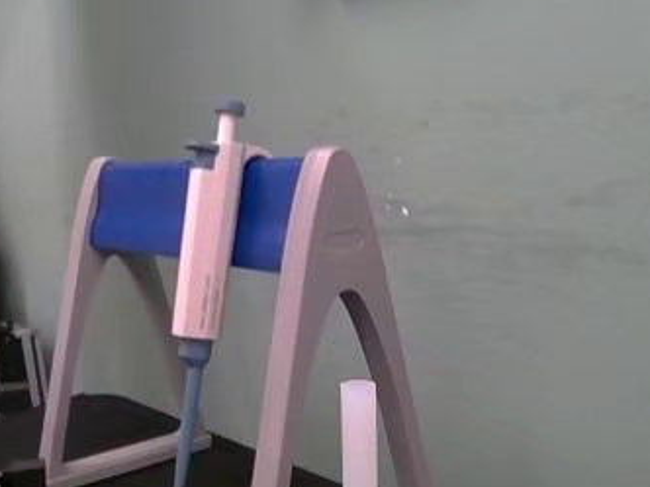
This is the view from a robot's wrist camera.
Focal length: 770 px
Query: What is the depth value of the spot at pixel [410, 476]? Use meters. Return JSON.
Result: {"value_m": 0.496}
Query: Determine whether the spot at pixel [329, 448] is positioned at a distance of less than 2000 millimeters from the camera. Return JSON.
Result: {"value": true}
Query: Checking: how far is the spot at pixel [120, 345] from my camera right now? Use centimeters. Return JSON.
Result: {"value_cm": 151.1}
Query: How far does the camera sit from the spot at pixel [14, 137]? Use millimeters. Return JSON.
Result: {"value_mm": 1675}
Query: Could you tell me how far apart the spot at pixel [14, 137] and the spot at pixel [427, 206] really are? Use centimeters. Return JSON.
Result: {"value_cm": 114.5}
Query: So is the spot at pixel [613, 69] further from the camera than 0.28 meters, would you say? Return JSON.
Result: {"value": true}
